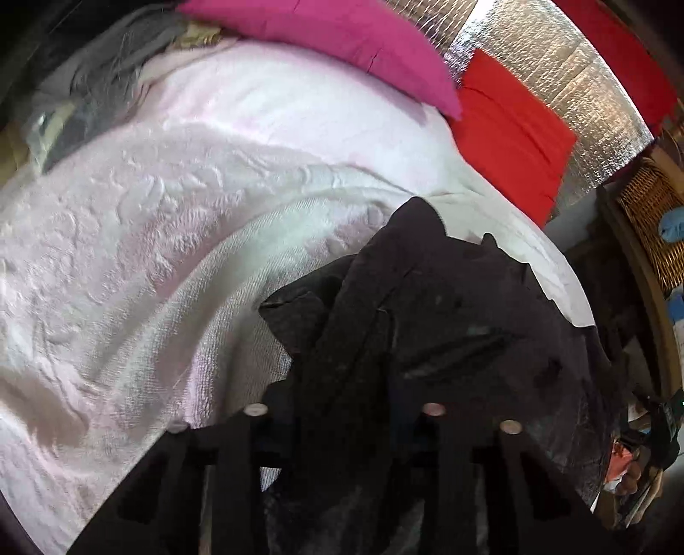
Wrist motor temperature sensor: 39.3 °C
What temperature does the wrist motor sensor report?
The wrist motor sensor reports a temperature of 39.3 °C.

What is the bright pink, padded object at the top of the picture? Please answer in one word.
Cushion

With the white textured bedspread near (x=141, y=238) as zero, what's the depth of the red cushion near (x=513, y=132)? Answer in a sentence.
How much farther the red cushion near (x=513, y=132) is than the white textured bedspread near (x=141, y=238) from the camera: 11.6 in.

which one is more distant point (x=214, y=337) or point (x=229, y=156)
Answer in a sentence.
Of point (x=214, y=337) and point (x=229, y=156), the more remote from the camera is point (x=229, y=156).

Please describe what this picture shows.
A dark garment lies on a bed with a pale, textured cover, with bright pink and red cushions at the far side and gripper jaws visible at the lower edge.

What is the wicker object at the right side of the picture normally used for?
Holding or storing items

